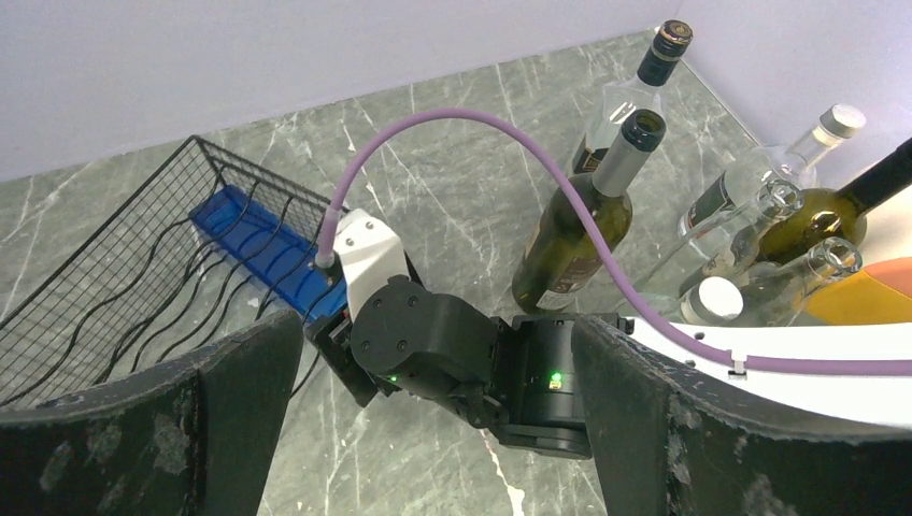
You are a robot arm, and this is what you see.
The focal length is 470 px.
- With zero at the image's left edge, would a horizontal ruler reading at the dark green wine bottle at (x=830, y=215) exceed one at the black cap at (x=644, y=124)?
= yes
- If the camera image is displayed rotated a half-turn, which side, left or right, would the black cap at (x=644, y=124) be on relative to the dark green wine bottle at (x=830, y=215)?
= right
- Nudging the white cap at (x=711, y=301) sideways with fingers on its right side in the camera's view: toward the gripper or away from the gripper?
= toward the gripper
- If this photo were flipped top to bottom, which half would the white cap at (x=711, y=301) appear in, left or right?
= right
